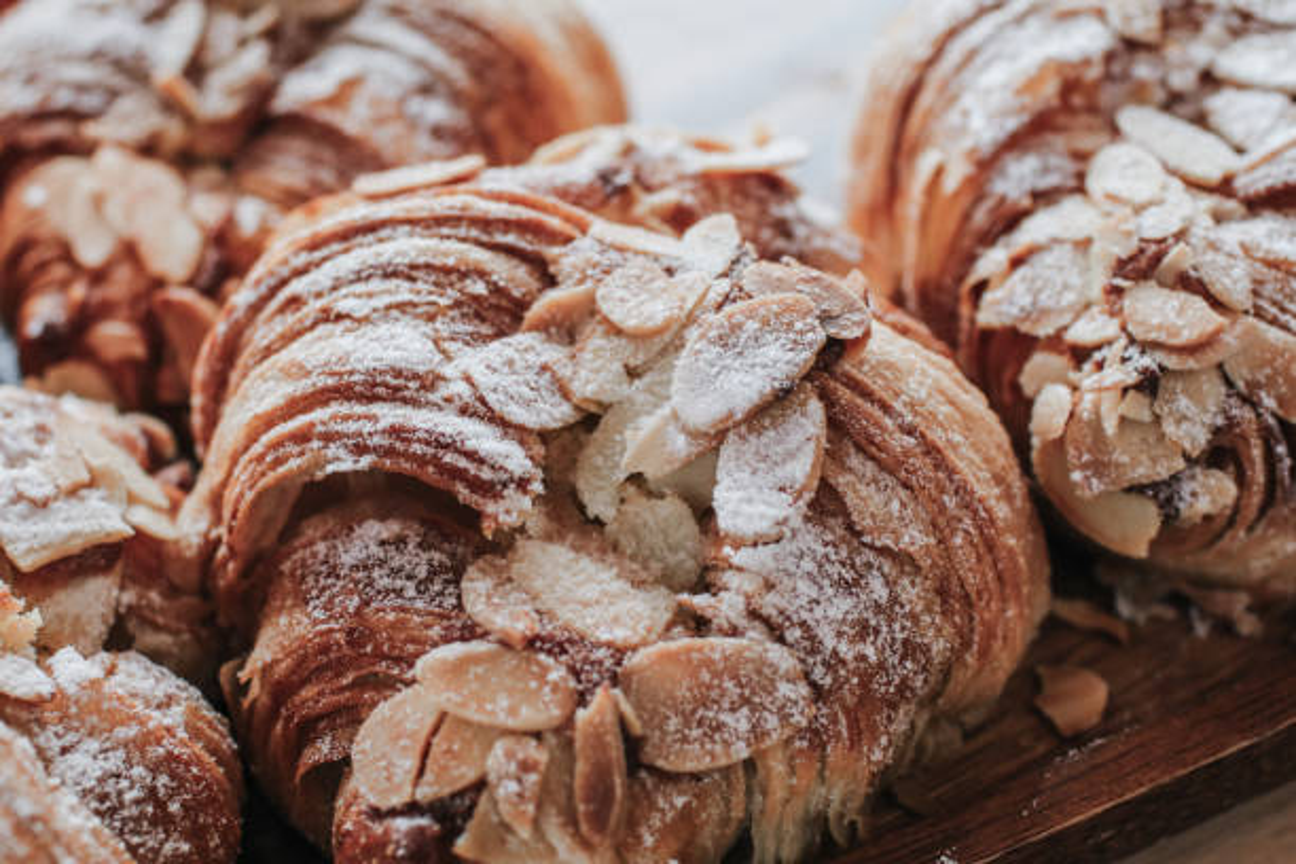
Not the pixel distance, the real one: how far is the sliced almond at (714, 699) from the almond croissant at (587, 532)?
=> around 28 millimetres
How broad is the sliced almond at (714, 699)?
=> around 14 millimetres
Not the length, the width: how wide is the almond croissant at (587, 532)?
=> around 100 millimetres
